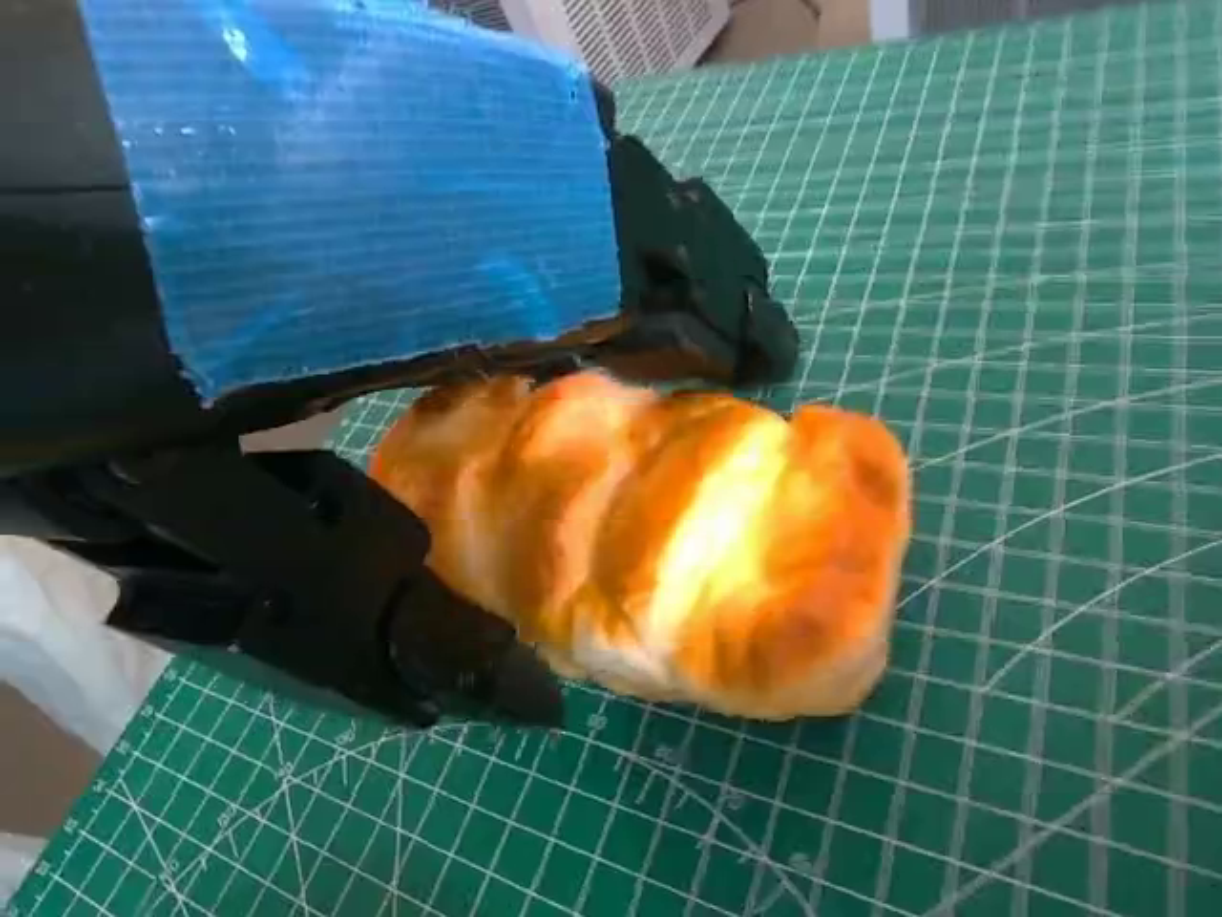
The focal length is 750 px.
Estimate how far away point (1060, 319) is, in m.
0.17
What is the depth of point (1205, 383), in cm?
14.8
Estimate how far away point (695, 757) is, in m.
0.14
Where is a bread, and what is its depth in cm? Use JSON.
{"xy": [669, 541], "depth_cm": 12.1}
